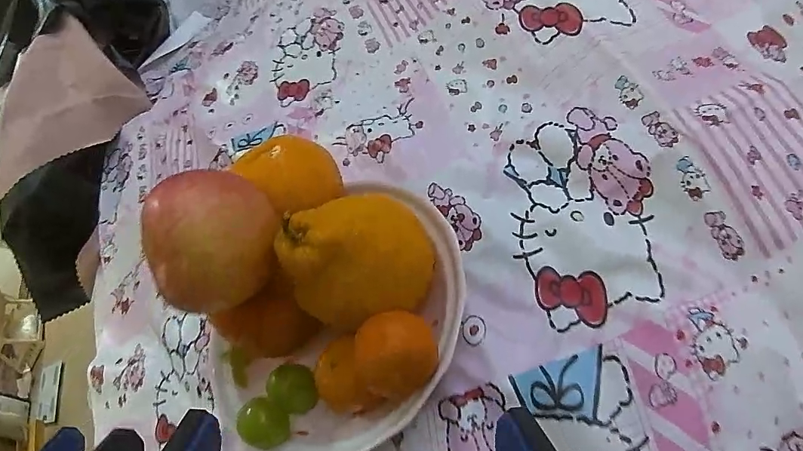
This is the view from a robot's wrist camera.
Packing a shelf left to right in the order shown in the photo, does the orange near x=395, y=342 go in before or after the red apple?
Answer: After.
Would a robot that believes the red apple is further left than the orange near x=395, y=342 in this view be mistaken?
Answer: No.
